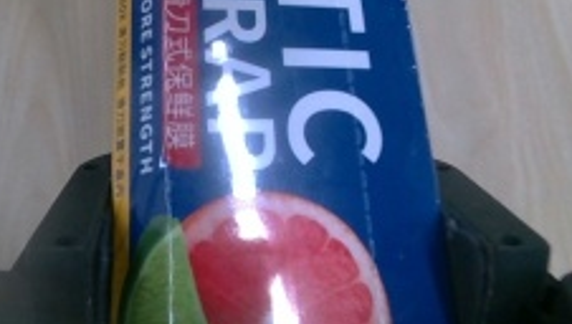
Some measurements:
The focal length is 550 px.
Distance of the box at (282, 84) from the lens? Give it in m. Digits only.
=> 0.073
For this image, determine the depth of the spot at pixel (479, 269). Give it in m. Digits only.
=> 0.072
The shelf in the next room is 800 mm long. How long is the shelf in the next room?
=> 800 mm
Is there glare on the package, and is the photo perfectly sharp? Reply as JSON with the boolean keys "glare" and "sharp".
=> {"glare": true, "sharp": false}
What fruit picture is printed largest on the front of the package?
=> A cut pink citrus fruit, like a grapefruit
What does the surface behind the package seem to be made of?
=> It seems to be made of light-coloured wood or a wood-look material.
What depth would a depth sensor at the camera report for the spot at pixel (16, 317)? Give it in m. Digits only.
=> 0.057
